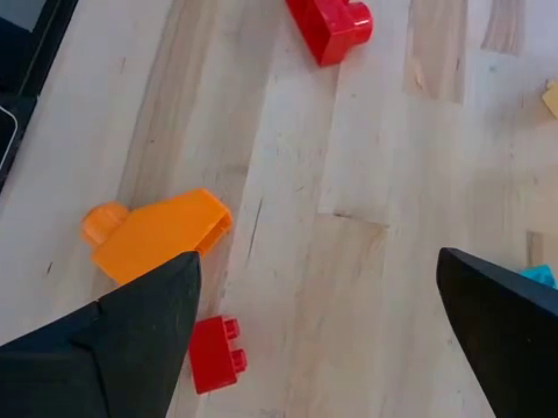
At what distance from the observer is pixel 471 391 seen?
20.5cm

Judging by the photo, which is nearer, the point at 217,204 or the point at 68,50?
the point at 217,204

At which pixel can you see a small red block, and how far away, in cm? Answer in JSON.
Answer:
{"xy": [216, 355], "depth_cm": 17.9}

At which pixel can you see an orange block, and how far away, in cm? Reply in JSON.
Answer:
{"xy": [155, 232], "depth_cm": 19.3}

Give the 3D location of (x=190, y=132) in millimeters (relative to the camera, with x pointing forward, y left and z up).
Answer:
(243, 56, 49)

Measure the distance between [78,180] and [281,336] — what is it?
0.503ft

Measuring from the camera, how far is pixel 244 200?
23.2cm

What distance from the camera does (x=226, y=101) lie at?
24.9 centimetres

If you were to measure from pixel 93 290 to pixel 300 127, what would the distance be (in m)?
0.157

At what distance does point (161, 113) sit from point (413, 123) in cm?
16.6

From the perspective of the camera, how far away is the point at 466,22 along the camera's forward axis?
272 millimetres

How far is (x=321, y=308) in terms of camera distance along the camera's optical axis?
21.6 cm

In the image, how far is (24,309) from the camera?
0.213 m

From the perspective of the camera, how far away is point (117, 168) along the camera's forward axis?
0.235 meters

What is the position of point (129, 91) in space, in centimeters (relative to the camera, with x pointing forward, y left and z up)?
(25.0, 9.8, 7.7)

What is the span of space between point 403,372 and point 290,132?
15.8cm

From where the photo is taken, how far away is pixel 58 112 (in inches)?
9.64

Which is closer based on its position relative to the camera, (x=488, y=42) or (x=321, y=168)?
(x=321, y=168)
